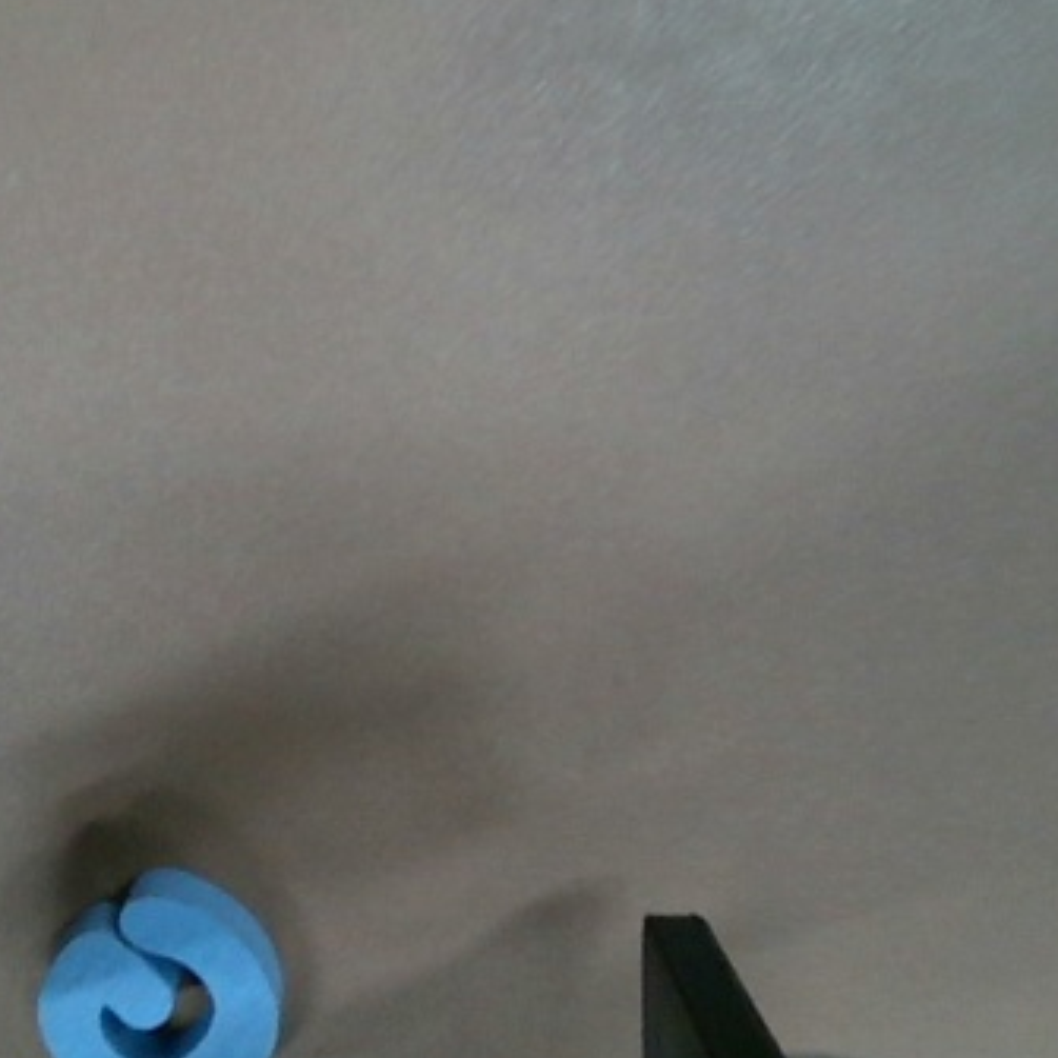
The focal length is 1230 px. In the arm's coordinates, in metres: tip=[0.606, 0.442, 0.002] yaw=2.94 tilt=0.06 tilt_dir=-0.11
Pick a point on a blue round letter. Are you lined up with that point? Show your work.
Blue round letter: at (162, 1002)
Spot straight below the gripper: (286, 942)
Gap right in the picture ≈ -0.016 m
Gap up in the picture ≈ -0.006 m
Picture right, in the arm's axes = (cos(yaw), sin(yaw)) = (cos(2.94), sin(2.94)) = (-0.980, 0.200)
Picture up, in the arm's axes = (-sin(yaw), cos(yaw)) = (-0.200, -0.980)
Move = gap right × picture right + gap up × picture up = -0.016 × (-0.980, 0.200) + (-0.006) × (-0.200, -0.980) = (0.017, 0.003) m
Goal = tip + move = (0.606, 0.442) + (0.017, 0.003) = (0.623, 0.445) m
Distance to move = √(0.017² + 0.003²) = 0.017 m
Lined up (within 0.02 m)? 0.017 < 0.02, so yes
